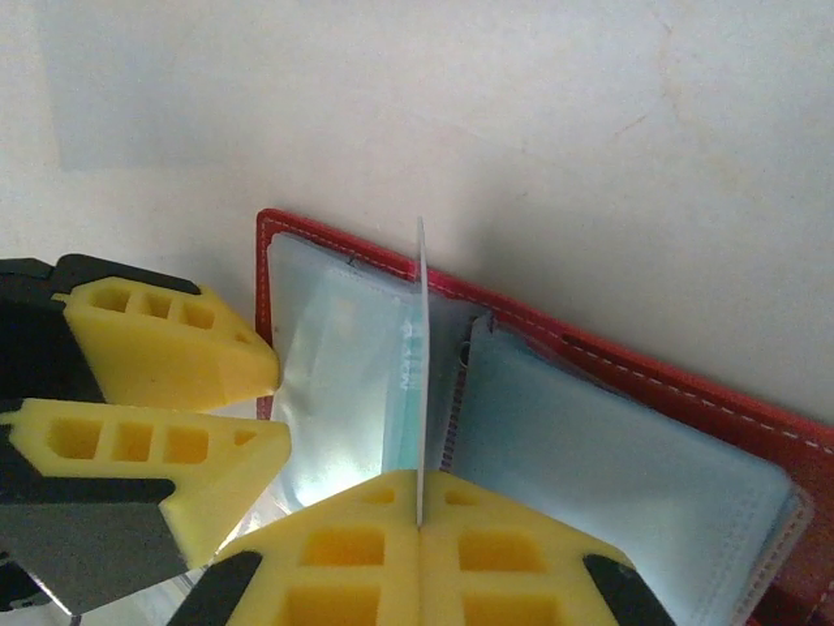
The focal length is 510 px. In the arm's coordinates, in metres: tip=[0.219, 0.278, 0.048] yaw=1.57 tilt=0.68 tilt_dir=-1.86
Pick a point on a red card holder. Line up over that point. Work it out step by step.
Red card holder: at (772, 433)
Spot straight below the gripper: (497, 434)
Offset right in the picture: about 0.049 m
Offset up in the picture: about 0.014 m
Picture right, in the arm's axes = (cos(yaw), sin(yaw)) = (cos(1.57), sin(1.57)) = (0.001, 1.000)
Picture up, in the arm's axes = (-sin(yaw), cos(yaw)) = (-1.000, 0.001)
Move = offset right * picture right + offset up * picture up = 0.049 * (0.001, 1.000) + 0.014 * (-1.000, 0.001) = (-0.014, 0.049) m
Goal = tip + move = (0.219, 0.278) + (-0.014, 0.049) = (0.205, 0.327) m
Length of the move = sqrt((-0.014)^2 + 0.049^2) = 0.051 m
Lined up already (within 0.02 m)? 0.051 >= 0.02, so no
